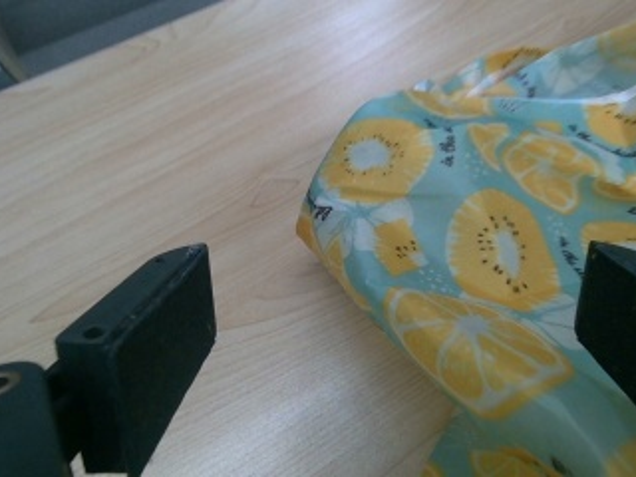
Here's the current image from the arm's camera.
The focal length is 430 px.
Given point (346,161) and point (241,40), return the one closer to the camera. point (346,161)
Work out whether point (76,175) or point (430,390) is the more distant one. point (76,175)
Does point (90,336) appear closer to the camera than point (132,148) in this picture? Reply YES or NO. YES
